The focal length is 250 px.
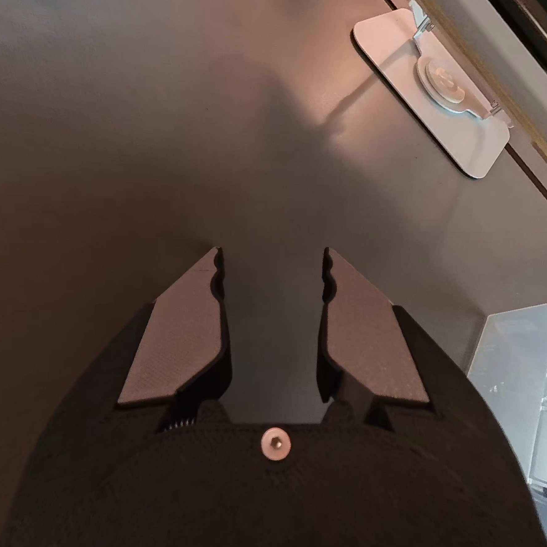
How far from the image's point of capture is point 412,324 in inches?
3.30

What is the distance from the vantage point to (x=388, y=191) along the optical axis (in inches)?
8.92

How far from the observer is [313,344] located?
0.160 meters

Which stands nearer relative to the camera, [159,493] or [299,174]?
[159,493]

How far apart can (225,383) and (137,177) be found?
134 millimetres

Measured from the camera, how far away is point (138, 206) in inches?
5.73

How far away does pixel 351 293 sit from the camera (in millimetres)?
98

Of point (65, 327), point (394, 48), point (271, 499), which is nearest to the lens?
point (271, 499)

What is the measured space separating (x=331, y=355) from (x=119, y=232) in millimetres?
130

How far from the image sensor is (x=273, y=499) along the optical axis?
0.043m

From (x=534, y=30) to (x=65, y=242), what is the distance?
1.059ft

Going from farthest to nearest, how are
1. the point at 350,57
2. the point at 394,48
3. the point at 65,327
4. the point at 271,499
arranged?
1. the point at 394,48
2. the point at 350,57
3. the point at 65,327
4. the point at 271,499

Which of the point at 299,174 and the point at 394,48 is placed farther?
the point at 394,48

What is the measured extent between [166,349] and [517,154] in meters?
0.495

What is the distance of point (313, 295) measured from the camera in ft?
0.557

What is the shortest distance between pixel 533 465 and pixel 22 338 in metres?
0.257

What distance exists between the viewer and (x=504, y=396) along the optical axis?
0.164 m

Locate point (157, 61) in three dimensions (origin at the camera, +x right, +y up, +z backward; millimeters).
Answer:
(-82, 151, -178)

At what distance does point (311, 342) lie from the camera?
16.0cm

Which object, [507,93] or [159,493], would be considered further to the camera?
[507,93]

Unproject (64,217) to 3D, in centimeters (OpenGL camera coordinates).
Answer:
(-10.9, 2.9, -13.1)

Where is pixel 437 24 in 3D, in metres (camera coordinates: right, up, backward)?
(0.131, 0.197, -0.197)
